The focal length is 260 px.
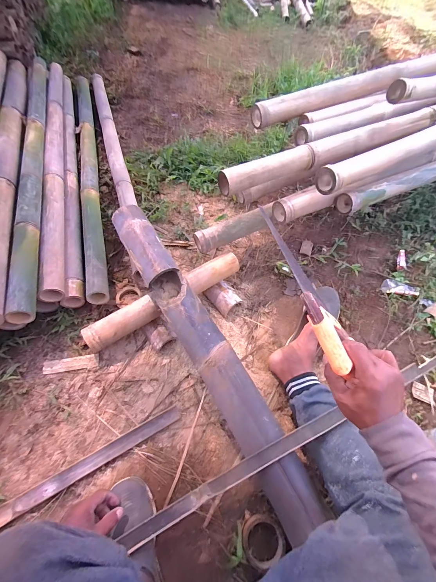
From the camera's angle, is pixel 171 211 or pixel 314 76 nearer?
pixel 171 211

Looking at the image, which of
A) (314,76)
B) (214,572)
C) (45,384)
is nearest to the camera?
(214,572)

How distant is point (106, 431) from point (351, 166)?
92.2 cm

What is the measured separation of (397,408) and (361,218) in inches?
40.15

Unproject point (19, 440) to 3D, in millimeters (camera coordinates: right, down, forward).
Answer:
(-463, 348, 617)

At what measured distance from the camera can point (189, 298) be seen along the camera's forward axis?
26.11 inches

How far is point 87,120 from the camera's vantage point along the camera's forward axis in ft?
4.83

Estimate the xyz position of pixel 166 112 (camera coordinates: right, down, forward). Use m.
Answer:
(-0.319, -1.106, 1.635)

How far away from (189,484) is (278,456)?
0.23 meters

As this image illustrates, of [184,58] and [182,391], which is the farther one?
[184,58]

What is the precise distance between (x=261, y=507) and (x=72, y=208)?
1.07m

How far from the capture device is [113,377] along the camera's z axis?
0.71 meters

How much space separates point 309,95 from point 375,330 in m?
0.84

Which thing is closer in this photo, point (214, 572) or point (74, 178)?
point (214, 572)

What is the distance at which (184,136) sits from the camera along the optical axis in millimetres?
1421

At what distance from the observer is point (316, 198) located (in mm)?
798

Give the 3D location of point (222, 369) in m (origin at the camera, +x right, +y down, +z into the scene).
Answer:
(0.009, 0.177, 0.591)

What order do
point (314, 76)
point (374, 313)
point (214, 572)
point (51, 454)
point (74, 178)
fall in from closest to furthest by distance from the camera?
1. point (214, 572)
2. point (51, 454)
3. point (374, 313)
4. point (74, 178)
5. point (314, 76)

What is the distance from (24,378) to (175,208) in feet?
2.62

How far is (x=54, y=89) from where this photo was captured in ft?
4.86

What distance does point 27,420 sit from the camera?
63.8 centimetres

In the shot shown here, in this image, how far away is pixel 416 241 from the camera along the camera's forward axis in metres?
1.08

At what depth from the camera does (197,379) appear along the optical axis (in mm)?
723
